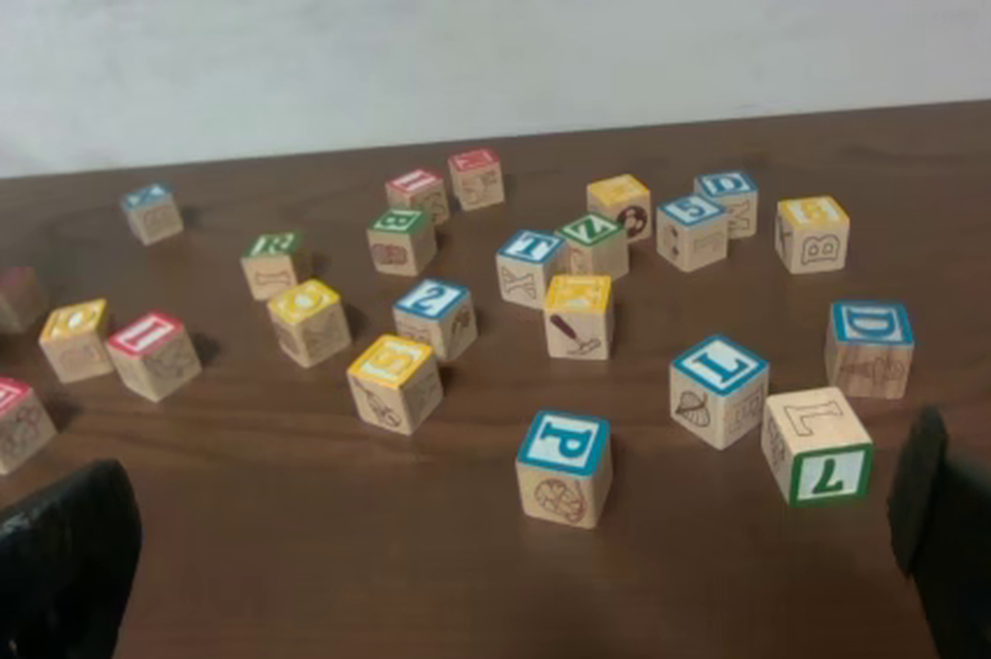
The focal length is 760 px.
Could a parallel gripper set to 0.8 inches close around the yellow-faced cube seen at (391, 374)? No.
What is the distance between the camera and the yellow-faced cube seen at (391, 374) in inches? 13.2 inches.
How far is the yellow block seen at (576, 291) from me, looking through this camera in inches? 14.5 inches.
